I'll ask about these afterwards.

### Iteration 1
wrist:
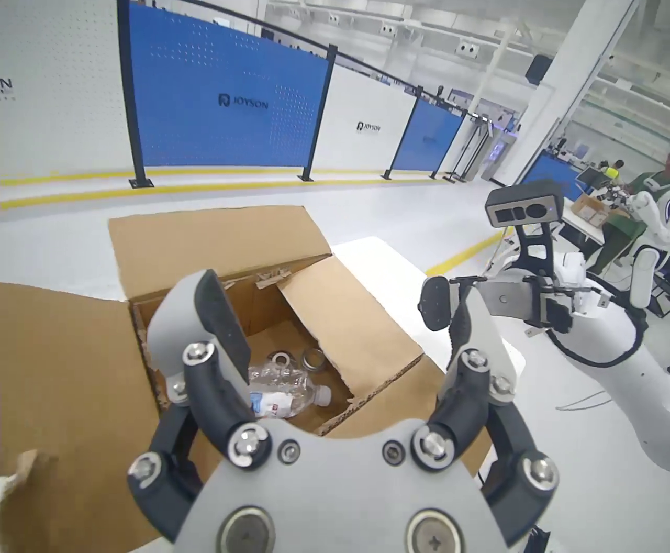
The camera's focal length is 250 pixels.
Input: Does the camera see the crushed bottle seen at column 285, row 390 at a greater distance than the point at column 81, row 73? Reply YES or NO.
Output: NO
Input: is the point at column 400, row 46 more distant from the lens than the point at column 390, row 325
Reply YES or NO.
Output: YES
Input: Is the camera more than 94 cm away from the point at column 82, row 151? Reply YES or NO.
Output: YES
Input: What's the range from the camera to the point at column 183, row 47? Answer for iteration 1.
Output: It's roughly 139 cm from the lens.

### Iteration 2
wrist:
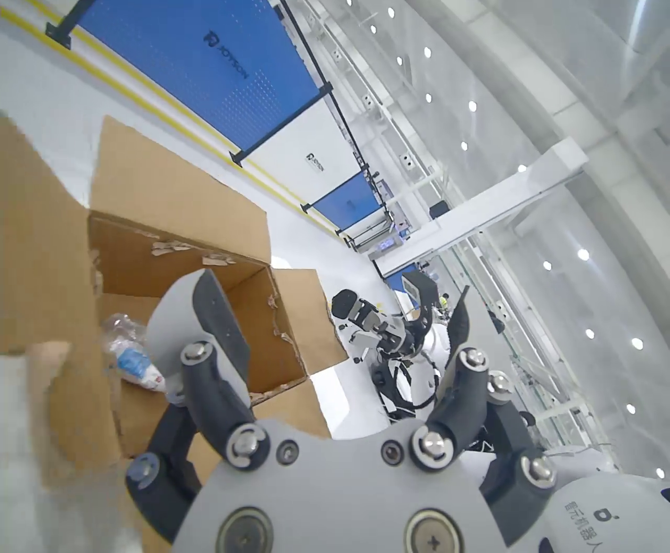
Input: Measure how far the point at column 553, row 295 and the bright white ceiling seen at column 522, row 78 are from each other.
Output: Straight line: 459 cm.
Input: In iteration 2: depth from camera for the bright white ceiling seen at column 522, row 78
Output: Close to 410 cm.

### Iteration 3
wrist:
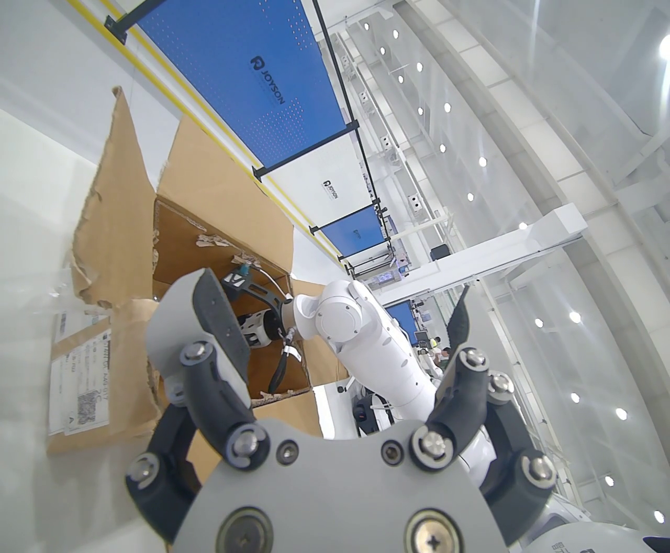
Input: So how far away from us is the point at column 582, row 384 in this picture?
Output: Approximately 482 cm.
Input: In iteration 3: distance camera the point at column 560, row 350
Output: Its depth is about 522 cm.
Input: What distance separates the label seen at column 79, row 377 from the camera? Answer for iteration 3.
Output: Close to 23 cm.
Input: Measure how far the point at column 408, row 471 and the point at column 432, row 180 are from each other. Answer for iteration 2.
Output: It comes to 714 cm.
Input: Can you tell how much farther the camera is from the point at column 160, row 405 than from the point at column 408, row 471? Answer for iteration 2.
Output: The point at column 160, row 405 sits 30 cm further back.
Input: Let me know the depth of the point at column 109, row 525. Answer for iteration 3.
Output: 23 cm or so.
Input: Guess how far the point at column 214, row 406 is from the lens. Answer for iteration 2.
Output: Somewhere near 6 cm.
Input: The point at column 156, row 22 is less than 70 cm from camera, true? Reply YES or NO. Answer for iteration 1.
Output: NO
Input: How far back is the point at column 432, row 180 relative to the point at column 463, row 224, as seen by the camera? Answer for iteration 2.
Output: About 131 cm.
